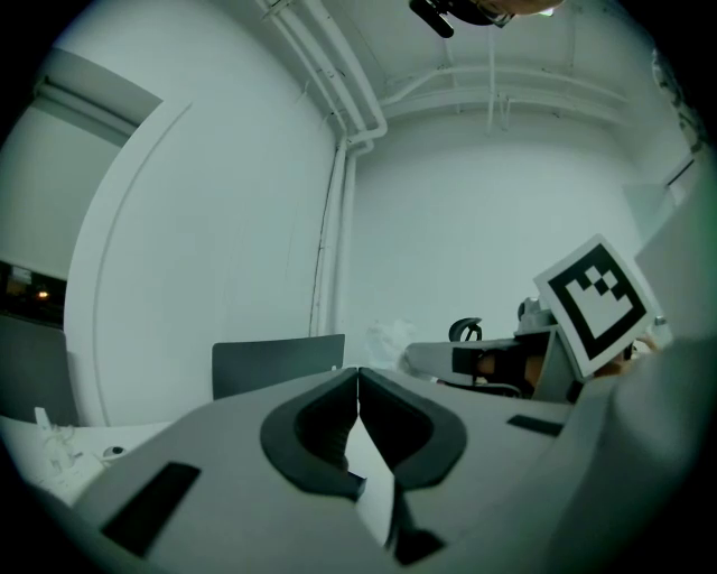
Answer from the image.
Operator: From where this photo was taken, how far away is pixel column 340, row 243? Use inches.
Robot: about 50.4 in
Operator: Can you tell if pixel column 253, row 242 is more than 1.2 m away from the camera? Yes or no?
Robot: no
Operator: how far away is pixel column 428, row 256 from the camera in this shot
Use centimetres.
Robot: about 113.0 cm
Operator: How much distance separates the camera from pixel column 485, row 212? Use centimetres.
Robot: about 103.4 cm
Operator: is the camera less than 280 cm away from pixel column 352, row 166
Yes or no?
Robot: yes
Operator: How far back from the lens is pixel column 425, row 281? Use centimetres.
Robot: about 110.9 cm
